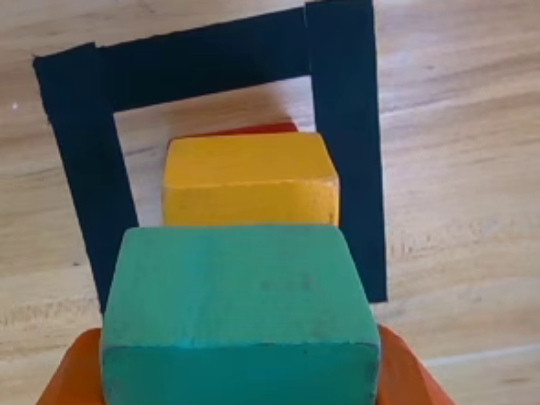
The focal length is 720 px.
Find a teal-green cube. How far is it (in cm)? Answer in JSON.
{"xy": [238, 328], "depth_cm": 11.5}
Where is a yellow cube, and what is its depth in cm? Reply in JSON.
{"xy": [222, 178], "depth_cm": 15.8}
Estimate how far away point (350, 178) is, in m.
0.235
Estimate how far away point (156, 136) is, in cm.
23.0
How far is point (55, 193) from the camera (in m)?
0.239
